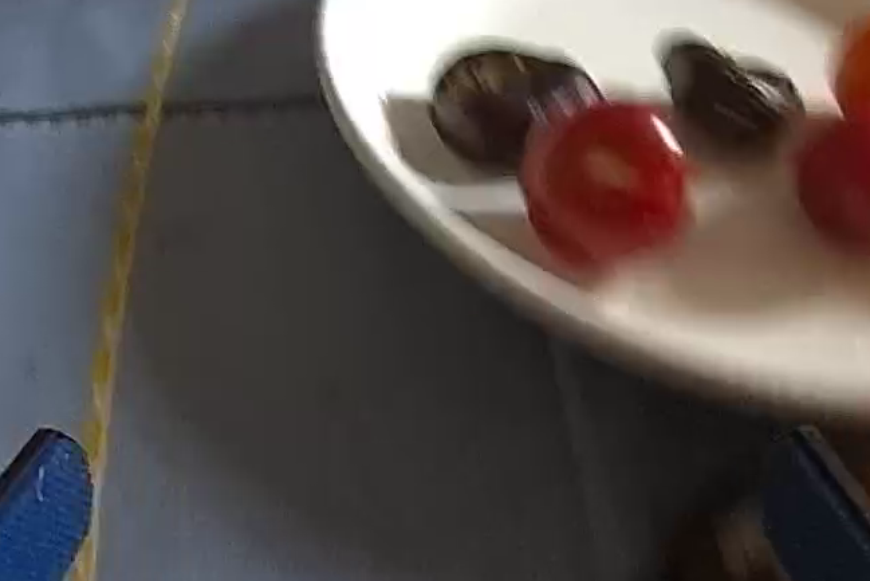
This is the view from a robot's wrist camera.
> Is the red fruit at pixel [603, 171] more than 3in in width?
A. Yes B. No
B
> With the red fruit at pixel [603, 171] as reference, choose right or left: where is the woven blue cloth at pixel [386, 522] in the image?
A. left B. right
A
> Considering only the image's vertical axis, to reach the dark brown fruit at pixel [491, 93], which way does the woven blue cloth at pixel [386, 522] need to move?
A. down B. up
B
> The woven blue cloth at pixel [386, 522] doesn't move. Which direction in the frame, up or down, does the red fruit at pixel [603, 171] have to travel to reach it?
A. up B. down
B
